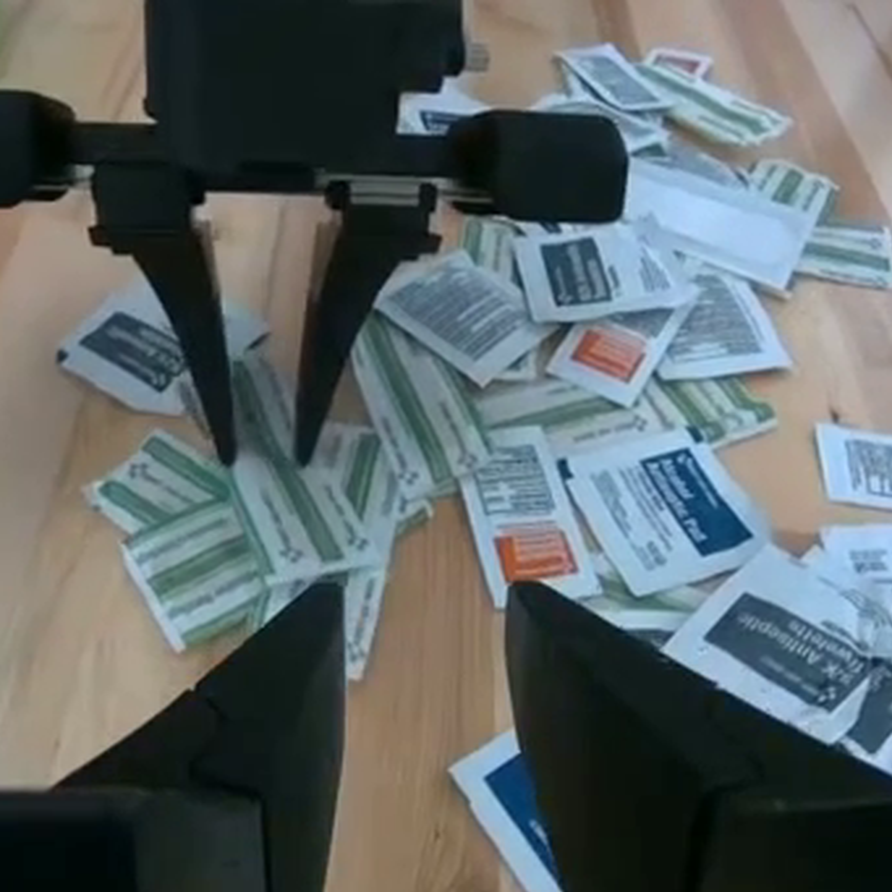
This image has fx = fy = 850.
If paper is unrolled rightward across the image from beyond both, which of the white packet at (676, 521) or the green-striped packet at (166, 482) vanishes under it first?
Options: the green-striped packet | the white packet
the green-striped packet

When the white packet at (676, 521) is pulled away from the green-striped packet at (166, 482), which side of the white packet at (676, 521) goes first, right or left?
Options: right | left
right

